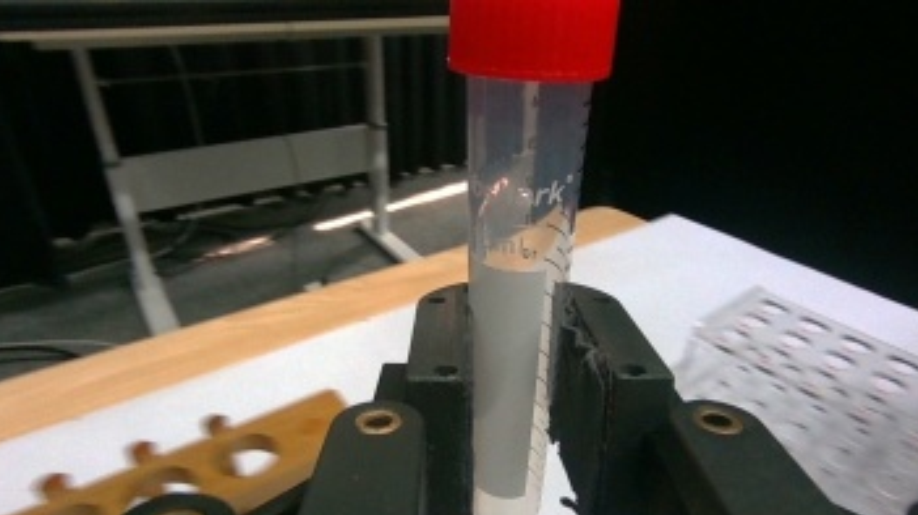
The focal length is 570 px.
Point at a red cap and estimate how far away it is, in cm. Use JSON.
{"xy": [519, 40], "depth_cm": 6.5}
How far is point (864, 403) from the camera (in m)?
0.275
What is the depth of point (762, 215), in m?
1.137
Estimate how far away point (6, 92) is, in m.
1.612
